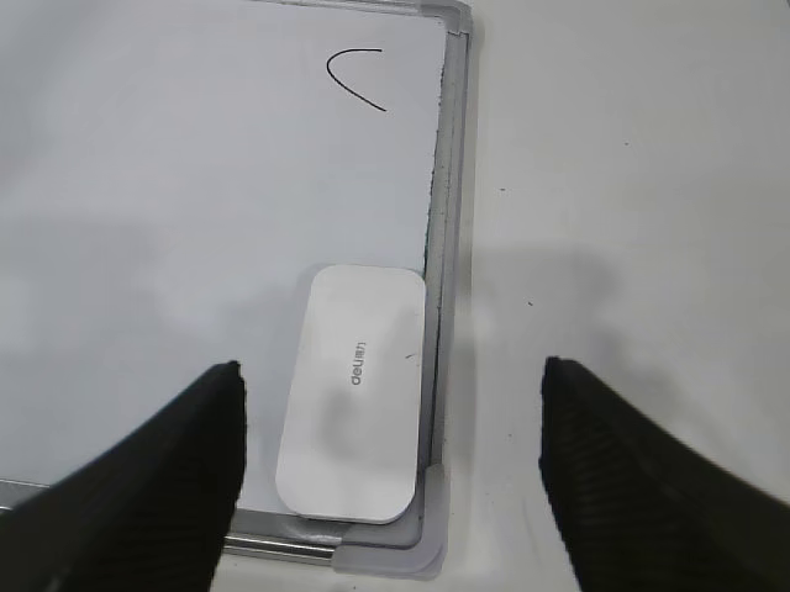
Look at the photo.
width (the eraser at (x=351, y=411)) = 6.1 cm
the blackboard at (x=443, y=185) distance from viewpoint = 40.6 cm
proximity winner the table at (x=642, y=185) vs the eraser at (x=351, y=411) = the eraser
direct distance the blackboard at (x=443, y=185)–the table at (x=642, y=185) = 13.9 cm
